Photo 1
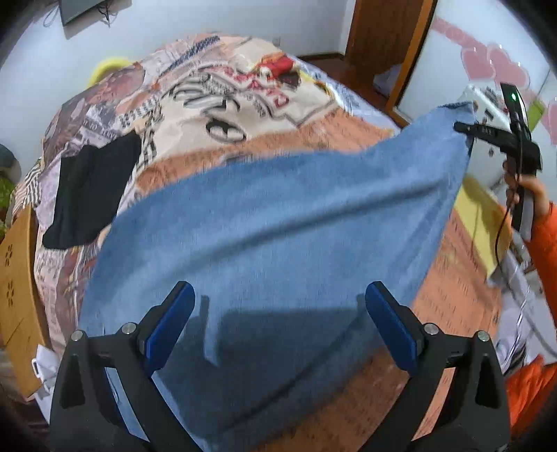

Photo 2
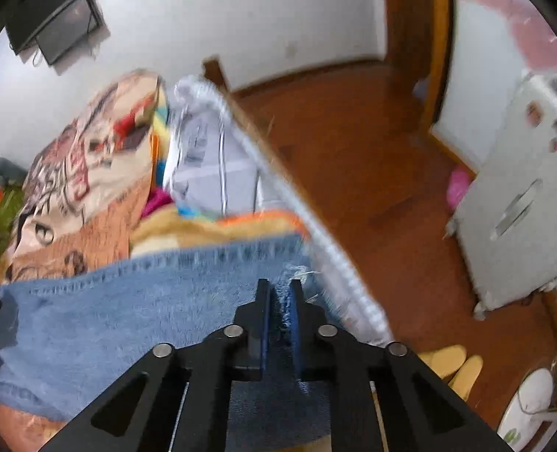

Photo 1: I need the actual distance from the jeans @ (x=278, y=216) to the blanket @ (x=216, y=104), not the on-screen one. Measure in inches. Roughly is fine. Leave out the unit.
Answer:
10
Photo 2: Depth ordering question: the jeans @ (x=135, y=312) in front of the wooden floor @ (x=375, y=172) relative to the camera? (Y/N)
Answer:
Y
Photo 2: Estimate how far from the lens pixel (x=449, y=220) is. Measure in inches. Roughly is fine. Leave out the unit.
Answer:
26
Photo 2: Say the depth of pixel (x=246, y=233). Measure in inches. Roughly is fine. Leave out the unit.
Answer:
9
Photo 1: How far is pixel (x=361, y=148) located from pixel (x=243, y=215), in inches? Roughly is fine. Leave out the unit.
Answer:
10
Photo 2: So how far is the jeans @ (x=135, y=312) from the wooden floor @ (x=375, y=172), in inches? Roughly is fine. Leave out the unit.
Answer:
37
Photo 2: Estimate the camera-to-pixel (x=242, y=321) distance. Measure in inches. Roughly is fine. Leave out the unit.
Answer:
3
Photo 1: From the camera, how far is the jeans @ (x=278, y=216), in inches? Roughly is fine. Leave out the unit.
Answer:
6
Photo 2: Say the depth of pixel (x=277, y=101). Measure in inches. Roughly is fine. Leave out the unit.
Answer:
51
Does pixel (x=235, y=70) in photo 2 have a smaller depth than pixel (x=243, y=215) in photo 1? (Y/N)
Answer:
N
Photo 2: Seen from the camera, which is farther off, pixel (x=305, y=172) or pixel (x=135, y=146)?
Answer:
pixel (x=305, y=172)
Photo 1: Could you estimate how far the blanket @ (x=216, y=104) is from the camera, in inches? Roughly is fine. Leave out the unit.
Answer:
11
